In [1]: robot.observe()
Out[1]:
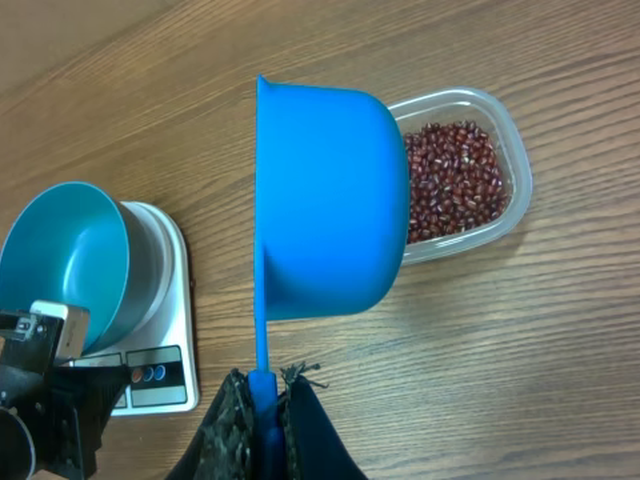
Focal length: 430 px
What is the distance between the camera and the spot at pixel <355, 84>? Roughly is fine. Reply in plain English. The camera depth at the spot at pixel <355, 84> is 17 in.
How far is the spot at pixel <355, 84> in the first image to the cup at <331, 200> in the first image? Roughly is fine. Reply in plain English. The distance separating the spot at pixel <355, 84> in the first image and the cup at <331, 200> in the first image is roughly 14 in.
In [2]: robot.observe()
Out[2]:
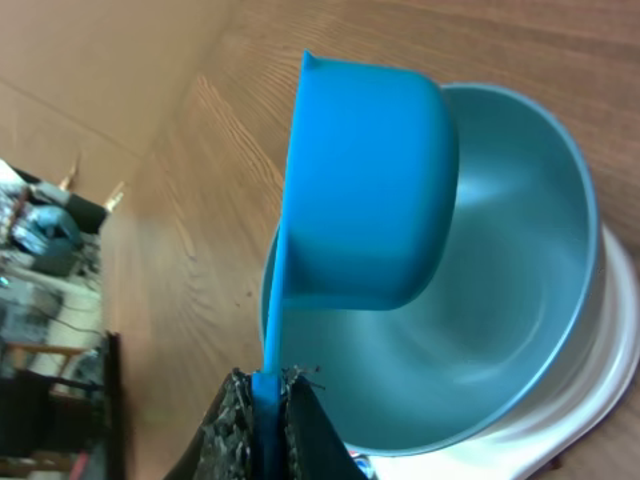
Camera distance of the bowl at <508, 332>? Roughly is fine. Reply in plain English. From the viewpoint of this photo, the bowl at <508, 332> is 9 in away.
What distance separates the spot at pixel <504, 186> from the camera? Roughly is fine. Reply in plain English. The camera's distance to the spot at pixel <504, 186> comes out to 9 in.
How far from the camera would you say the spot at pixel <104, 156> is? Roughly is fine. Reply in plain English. The camera is separated from the spot at pixel <104, 156> by 35 in.
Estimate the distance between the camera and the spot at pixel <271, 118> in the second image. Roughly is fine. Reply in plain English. The camera sees the spot at pixel <271, 118> in the second image at a depth of 22 in.
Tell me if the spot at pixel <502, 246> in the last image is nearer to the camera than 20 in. yep
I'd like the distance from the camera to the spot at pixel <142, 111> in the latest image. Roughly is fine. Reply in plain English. The range from the camera to the spot at pixel <142, 111> in the latest image is 34 in.
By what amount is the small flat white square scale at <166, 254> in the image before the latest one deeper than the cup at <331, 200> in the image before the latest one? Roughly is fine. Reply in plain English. From the camera, the small flat white square scale at <166, 254> in the image before the latest one is more distant than the cup at <331, 200> in the image before the latest one by 12 in.
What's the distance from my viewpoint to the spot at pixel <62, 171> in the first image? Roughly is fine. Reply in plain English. From where the picture was taken, the spot at pixel <62, 171> in the first image is about 21 in away.
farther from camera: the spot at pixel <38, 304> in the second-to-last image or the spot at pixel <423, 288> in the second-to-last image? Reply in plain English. Of the spot at pixel <38, 304> in the second-to-last image and the spot at pixel <423, 288> in the second-to-last image, the one with the larger depth is the spot at pixel <423, 288> in the second-to-last image.
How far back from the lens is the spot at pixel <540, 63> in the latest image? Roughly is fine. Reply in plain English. The spot at pixel <540, 63> in the latest image is at a depth of 12 in.
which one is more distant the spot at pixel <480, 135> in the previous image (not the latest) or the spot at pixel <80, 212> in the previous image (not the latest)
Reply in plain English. Between the spot at pixel <480, 135> in the previous image (not the latest) and the spot at pixel <80, 212> in the previous image (not the latest), the greater distance from the camera belongs to the spot at pixel <80, 212> in the previous image (not the latest).
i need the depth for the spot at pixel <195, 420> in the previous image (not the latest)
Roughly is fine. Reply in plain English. The image puts the spot at pixel <195, 420> in the previous image (not the latest) at a depth of 16 in.
